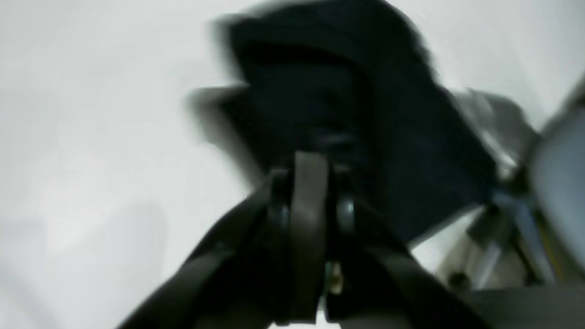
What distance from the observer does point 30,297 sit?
0.750ft

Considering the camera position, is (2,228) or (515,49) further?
(515,49)

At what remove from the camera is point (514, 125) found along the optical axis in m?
0.498

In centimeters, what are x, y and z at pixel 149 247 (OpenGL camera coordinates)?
(-9.5, -5.6, -26.5)

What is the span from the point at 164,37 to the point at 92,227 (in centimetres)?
15.1

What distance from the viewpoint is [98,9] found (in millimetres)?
299

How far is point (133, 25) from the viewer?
12.04 inches

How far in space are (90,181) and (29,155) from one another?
37 millimetres

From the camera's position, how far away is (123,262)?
0.256 meters

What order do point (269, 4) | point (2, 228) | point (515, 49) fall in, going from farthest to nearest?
1. point (515, 49)
2. point (269, 4)
3. point (2, 228)

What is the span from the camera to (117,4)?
12.03 inches

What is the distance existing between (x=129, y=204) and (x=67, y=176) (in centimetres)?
4.0

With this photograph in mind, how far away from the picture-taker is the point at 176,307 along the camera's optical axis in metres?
0.066

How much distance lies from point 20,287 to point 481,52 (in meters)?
0.524

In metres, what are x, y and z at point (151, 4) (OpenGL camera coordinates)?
(-0.106, 0.120, -0.317)

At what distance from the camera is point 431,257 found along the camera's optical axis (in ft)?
1.242

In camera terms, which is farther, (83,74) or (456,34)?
(456,34)

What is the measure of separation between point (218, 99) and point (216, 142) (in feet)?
0.115

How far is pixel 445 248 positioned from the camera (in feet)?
1.302

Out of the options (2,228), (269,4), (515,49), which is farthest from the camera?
(515,49)

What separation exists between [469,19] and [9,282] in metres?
0.539

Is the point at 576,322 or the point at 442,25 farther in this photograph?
the point at 442,25

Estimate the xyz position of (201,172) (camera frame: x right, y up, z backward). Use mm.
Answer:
(-66, -7, -295)
